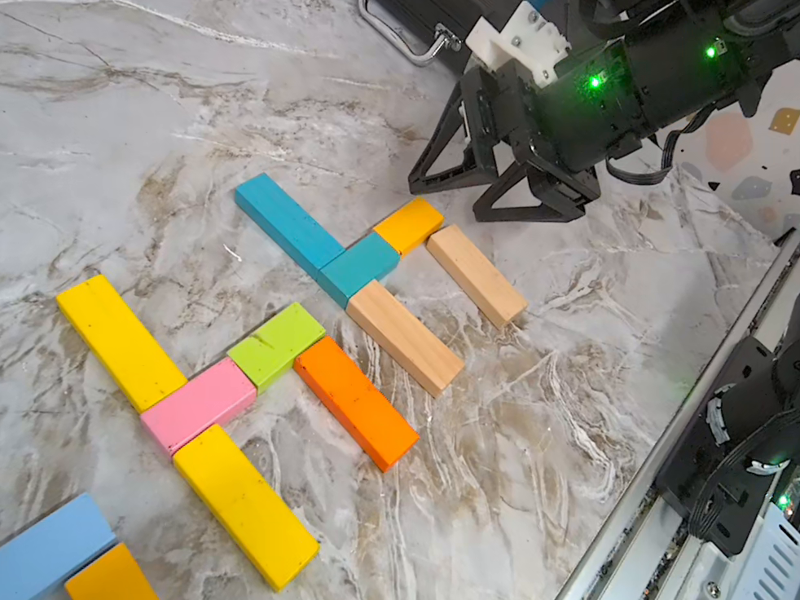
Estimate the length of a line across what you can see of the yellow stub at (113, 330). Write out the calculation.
Actual size ≈ 8.7 cm
Endpoints: (79, 284), (164, 398)
Size in the image = sqrt((164 - 79)^2 + (398 - 284)^2) = 142 px
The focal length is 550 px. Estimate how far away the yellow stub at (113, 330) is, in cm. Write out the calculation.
Depth = focal length * actual size / size in the image = 550 * 8.7 / 142 = 33.7 cm
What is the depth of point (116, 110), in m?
0.429
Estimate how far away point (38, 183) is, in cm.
37.6
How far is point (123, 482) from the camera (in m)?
0.301
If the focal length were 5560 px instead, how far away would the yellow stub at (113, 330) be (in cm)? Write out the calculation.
Depth = focal length * actual size / size in the image = 5560 * 8.7 / 142 = 340.6 cm
